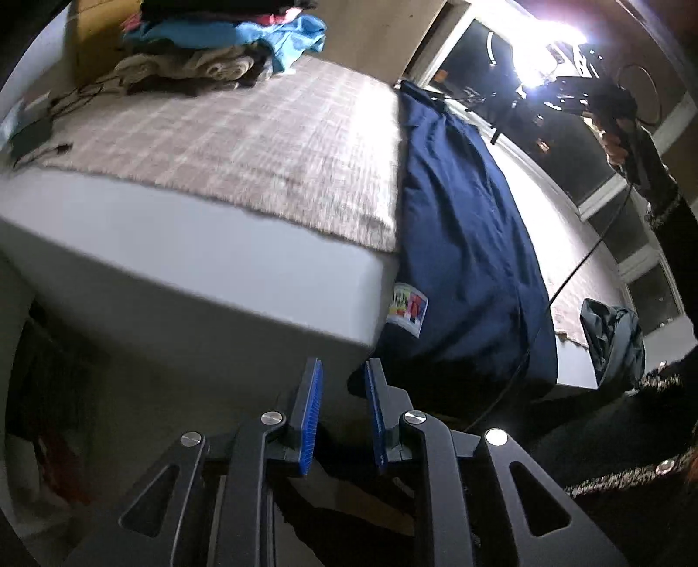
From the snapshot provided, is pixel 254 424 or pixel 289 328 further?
pixel 289 328

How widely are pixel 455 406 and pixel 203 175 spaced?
11.59 inches

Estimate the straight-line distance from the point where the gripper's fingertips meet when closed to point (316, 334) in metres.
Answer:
0.04

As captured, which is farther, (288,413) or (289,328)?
(289,328)

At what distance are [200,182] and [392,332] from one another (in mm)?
183

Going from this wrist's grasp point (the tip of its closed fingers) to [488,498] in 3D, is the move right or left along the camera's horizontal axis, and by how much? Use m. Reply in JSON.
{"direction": "right", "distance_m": 0.036}

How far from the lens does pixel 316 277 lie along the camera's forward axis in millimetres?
178

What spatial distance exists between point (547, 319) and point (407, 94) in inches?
19.13

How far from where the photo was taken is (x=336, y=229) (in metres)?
0.20

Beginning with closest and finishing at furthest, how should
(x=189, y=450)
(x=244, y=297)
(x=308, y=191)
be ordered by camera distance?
(x=189, y=450) < (x=244, y=297) < (x=308, y=191)

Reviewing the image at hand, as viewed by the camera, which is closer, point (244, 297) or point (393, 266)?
point (244, 297)

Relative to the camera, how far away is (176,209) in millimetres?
157

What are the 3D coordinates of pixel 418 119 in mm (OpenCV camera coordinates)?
(118, -285, 359)

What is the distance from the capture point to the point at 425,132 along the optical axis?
34.5 centimetres

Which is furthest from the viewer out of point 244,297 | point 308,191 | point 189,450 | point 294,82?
point 294,82

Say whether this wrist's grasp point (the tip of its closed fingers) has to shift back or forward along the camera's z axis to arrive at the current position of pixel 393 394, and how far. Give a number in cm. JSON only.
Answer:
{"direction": "back", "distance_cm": 4.4}

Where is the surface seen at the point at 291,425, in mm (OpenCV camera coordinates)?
(-16, 38, 70)

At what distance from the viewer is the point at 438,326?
0.636 ft

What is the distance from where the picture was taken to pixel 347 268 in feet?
0.63

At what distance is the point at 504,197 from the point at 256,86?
1.354 feet

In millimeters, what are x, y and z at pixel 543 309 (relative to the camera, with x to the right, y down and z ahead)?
(259, 18, 283)

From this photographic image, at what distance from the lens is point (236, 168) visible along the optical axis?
0.19 metres

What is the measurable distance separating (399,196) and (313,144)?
0.343ft

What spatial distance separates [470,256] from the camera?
0.24m

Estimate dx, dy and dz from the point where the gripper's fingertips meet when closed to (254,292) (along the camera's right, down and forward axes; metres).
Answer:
(-0.055, -0.036, 0.026)

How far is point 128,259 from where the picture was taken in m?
0.13

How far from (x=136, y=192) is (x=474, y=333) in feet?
0.97
